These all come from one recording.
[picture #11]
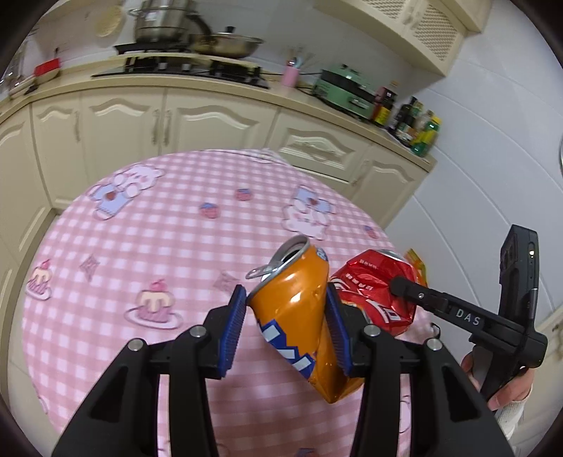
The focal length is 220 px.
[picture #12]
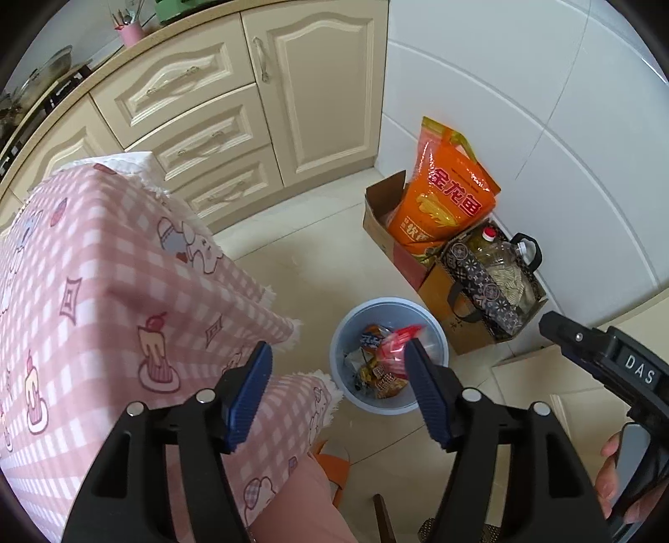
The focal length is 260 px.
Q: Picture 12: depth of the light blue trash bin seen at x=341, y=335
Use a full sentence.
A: The light blue trash bin seen at x=341, y=335 has a depth from the camera of 537 mm.
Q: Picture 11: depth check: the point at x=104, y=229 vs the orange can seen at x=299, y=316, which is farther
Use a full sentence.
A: Looking at the point at x=104, y=229 and the orange can seen at x=299, y=316, the one further back is the point at x=104, y=229.
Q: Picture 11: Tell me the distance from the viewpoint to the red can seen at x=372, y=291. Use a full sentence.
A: The red can seen at x=372, y=291 appears at a camera distance of 185 mm.
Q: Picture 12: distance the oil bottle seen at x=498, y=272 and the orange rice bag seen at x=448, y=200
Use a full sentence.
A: A string stretched from the oil bottle seen at x=498, y=272 to the orange rice bag seen at x=448, y=200 would measure 232 mm.
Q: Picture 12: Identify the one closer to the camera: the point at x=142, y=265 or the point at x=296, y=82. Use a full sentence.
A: Between the point at x=142, y=265 and the point at x=296, y=82, the lens is nearest to the point at x=142, y=265.
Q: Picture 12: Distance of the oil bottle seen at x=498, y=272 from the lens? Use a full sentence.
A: The oil bottle seen at x=498, y=272 is at a depth of 551 mm.
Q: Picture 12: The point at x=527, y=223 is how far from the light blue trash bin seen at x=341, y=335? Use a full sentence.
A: A string stretched from the light blue trash bin seen at x=341, y=335 to the point at x=527, y=223 would measure 519 mm.
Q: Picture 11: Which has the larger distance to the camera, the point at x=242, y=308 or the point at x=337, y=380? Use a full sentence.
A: Between the point at x=242, y=308 and the point at x=337, y=380, the more distant from the lens is the point at x=242, y=308.
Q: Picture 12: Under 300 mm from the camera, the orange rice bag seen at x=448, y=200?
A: no
